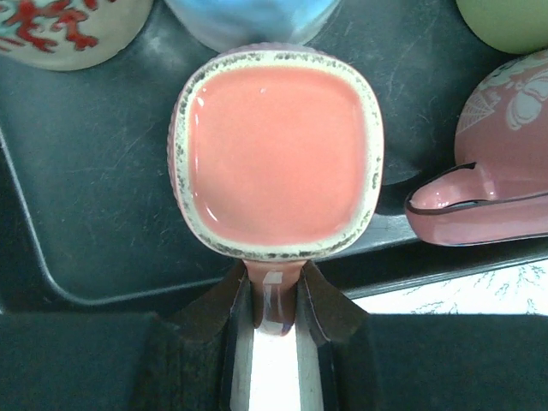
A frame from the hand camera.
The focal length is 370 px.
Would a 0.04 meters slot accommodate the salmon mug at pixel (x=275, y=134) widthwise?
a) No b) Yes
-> a
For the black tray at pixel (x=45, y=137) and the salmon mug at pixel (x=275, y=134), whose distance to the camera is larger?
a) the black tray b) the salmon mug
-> a
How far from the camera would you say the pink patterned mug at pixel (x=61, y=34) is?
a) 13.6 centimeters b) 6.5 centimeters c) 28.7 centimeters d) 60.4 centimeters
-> a
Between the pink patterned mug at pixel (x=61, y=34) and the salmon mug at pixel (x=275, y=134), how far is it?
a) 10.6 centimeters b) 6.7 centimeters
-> a
